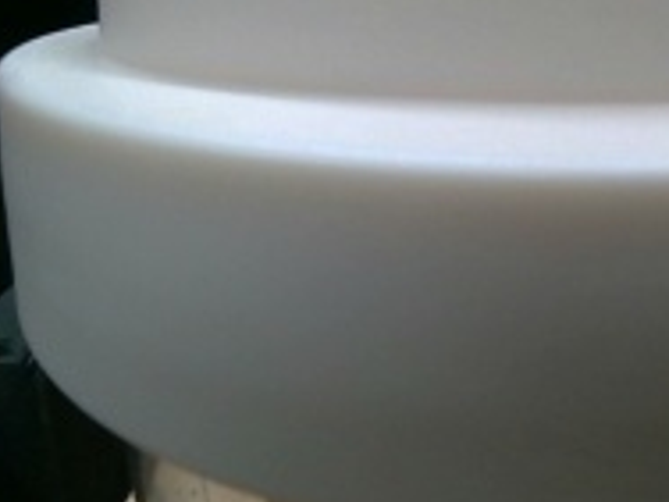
(1) How far into the scene is the surface at column 51, row 461, counting from the camera?
(A) 8 centimeters
(B) 4 centimeters
Solution: A
(2) How far does the surface at column 364, row 80 lie from the point of view of this shot?
(A) 37 centimeters
(B) 19 centimeters
(C) 10 centimeters
(D) 5 centimeters
Solution: D
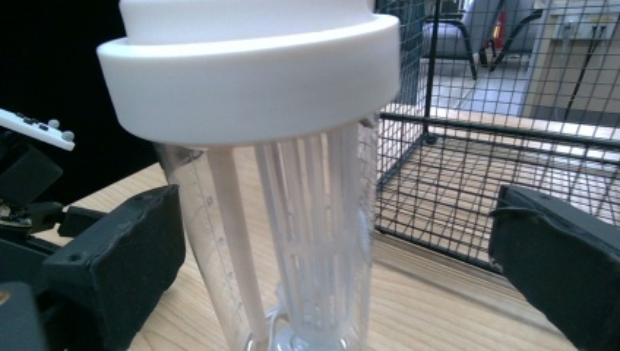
(3) How far into the scene is the lid at pixel column 249, row 66, counting from the camera?
(A) 16 centimeters
(B) 6 centimeters
(C) 4 centimeters
(D) 10 centimeters
Solution: B
(4) How far does the surface at column 455, row 230 lie from the point of view of this shot?
(A) 6 centimeters
(B) 13 centimeters
(C) 25 centimeters
Solution: C
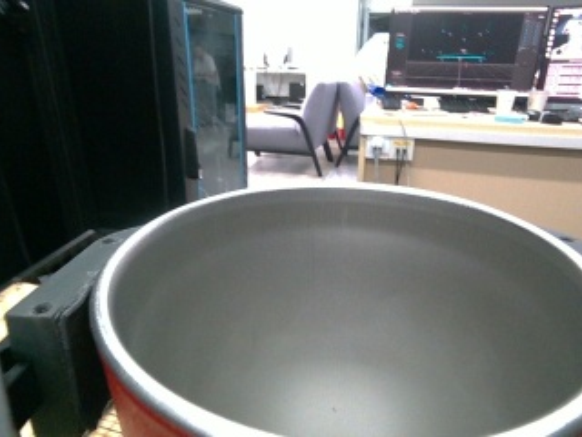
(5) How far into the scene is the surface at column 10, row 250, counting from the camera?
(A) 62 centimeters
(B) 126 centimeters
Solution: B
(6) How far does the surface at column 581, row 135 lie from the point of view of this shot?
(A) 65 centimeters
(B) 125 centimeters
Solution: B
